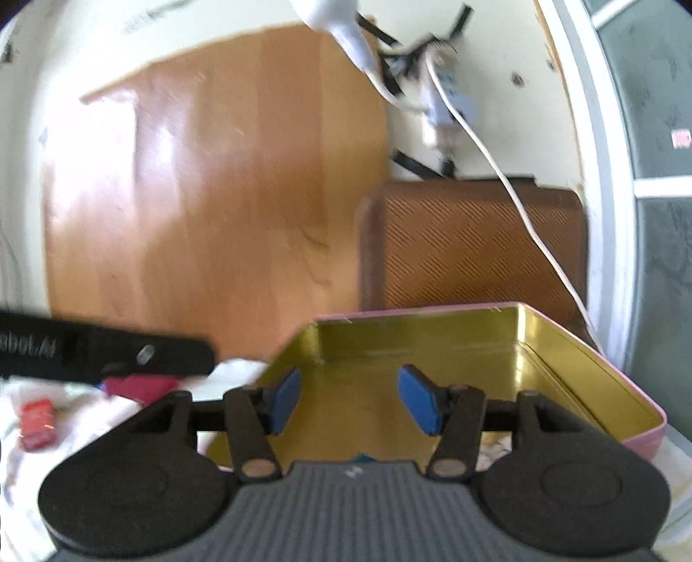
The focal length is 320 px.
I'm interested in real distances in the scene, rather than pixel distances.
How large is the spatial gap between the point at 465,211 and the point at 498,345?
7.70 inches

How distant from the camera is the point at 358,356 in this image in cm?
45.1

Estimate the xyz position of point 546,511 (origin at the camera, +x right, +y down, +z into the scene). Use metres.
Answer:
(0.033, 0.037, 0.038)

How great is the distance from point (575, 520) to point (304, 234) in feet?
1.45

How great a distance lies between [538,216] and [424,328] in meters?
0.24

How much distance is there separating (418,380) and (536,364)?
0.33m

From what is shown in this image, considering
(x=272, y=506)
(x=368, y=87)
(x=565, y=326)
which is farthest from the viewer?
(x=565, y=326)

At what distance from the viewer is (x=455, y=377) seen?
381 millimetres

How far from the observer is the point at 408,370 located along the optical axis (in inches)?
4.79

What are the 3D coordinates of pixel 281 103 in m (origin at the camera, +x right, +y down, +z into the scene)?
(-0.105, -0.280, 0.396)

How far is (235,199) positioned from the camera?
16.84 inches

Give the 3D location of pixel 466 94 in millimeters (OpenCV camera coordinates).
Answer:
(175, -313, 405)

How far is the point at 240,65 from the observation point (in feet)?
1.26

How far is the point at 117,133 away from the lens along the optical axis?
1.342ft

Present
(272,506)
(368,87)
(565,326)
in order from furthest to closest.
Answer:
(565,326), (368,87), (272,506)

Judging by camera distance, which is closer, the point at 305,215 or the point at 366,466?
the point at 366,466

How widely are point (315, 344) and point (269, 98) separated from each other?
0.37 metres

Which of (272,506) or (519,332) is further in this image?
(519,332)

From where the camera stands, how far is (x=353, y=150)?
0.41 meters

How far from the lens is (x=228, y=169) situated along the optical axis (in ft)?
1.37

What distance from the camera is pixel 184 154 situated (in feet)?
1.35

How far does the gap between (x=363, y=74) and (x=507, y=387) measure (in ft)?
1.53

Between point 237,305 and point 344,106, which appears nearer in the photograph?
point 344,106
